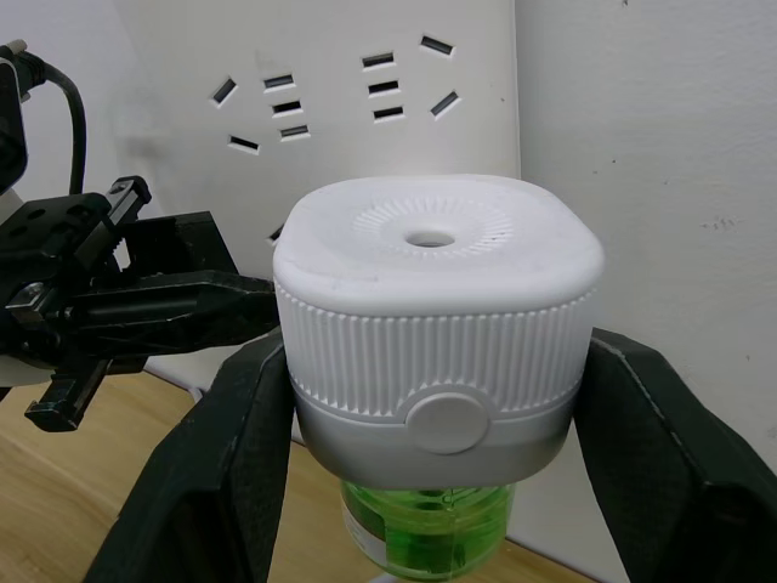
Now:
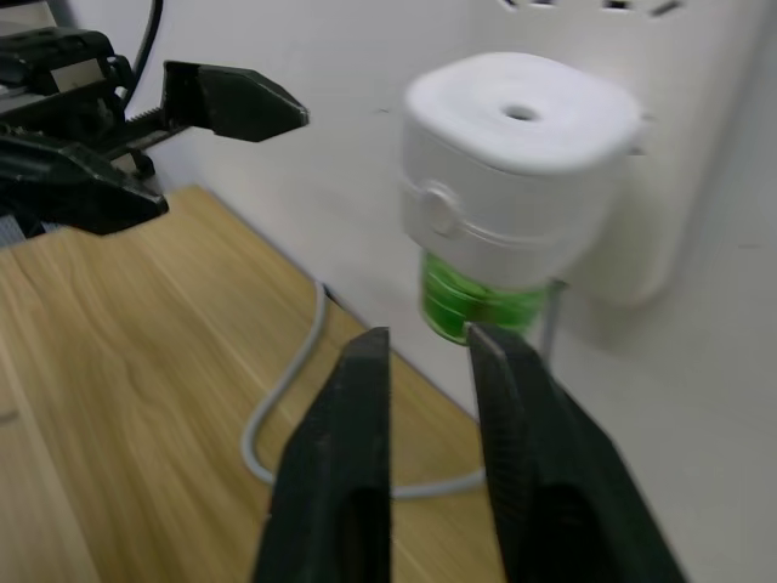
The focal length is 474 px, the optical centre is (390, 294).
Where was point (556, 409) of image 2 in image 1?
on the gripper
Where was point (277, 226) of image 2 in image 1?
hidden
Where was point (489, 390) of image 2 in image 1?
on the gripper
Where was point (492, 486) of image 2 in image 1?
on the gripper
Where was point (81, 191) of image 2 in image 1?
moved
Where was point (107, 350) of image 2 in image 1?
out of view
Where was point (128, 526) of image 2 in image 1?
out of view
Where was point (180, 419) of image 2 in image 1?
out of view
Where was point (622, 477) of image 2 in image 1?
on the gripper
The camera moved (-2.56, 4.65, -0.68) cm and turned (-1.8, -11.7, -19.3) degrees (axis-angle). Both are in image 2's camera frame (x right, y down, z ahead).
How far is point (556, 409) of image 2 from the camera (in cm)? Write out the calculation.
Same point in image 1: it moves with the camera, so can't triangulate
Depth: about 7.0 cm
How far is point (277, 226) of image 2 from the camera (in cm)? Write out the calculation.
Same point in image 1: hidden, so can't triangulate
Depth: about 50.4 cm
